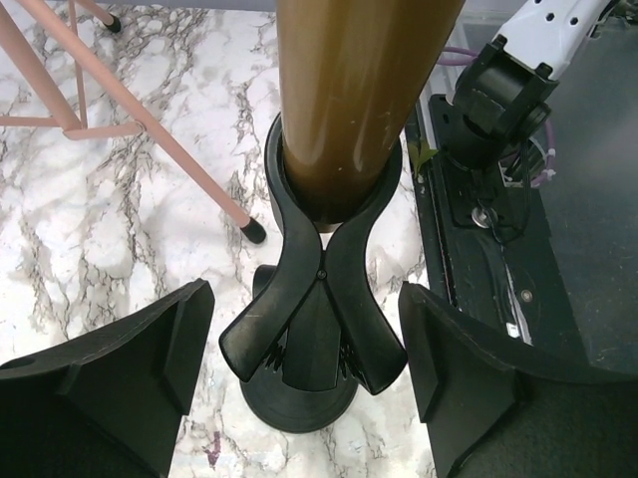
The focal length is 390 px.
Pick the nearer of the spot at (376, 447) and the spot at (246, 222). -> spot at (376, 447)
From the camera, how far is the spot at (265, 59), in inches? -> 21.2
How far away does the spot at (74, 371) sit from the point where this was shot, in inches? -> 2.7
